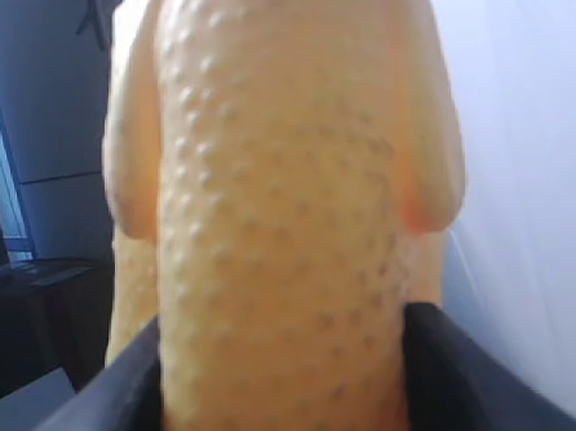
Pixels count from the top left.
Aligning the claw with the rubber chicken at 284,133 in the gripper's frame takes 0.002 metres to the left and 0.049 metres up.
